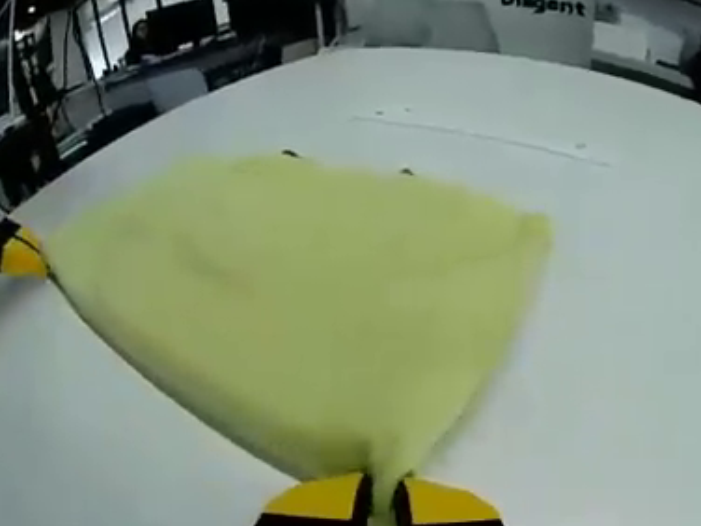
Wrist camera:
What's nearer the camera in this picture, the surface at (x=522, y=437) or the surface at (x=625, y=260)? Answer in a sentence.

That would be the surface at (x=522, y=437).

What's nearer the camera in this picture, the surface at (x=672, y=336) or the surface at (x=366, y=79)? Answer in a sentence.

That would be the surface at (x=672, y=336).

What's nearer the camera in this picture, the surface at (x=219, y=40) or the surface at (x=657, y=321)? Answer in a sentence.

That would be the surface at (x=657, y=321).

